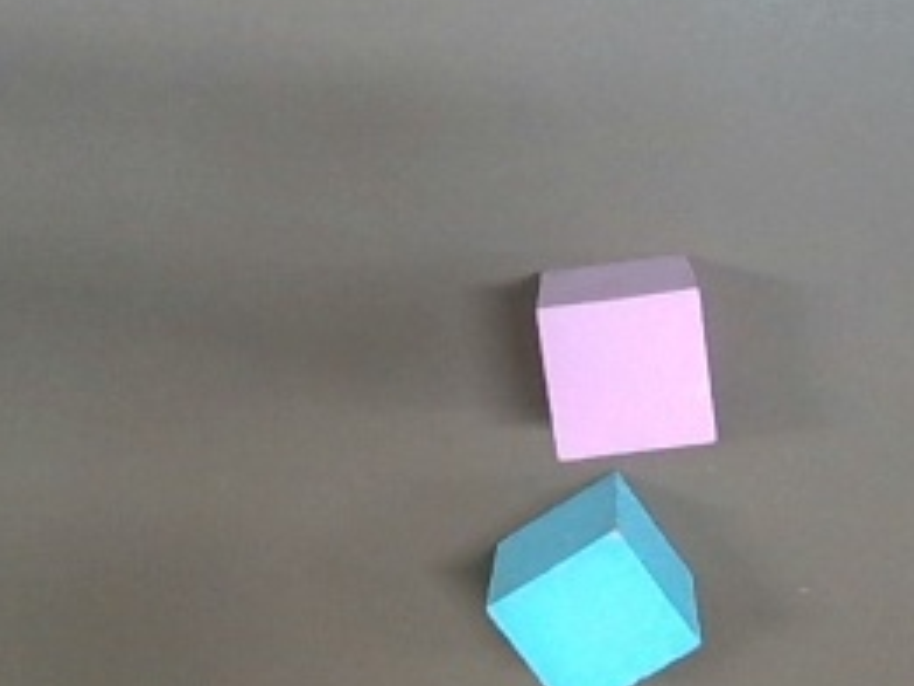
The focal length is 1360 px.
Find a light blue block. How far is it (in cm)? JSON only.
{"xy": [597, 607], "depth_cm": 51.9}
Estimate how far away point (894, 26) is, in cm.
52.8
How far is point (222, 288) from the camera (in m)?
0.557
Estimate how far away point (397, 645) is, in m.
0.588
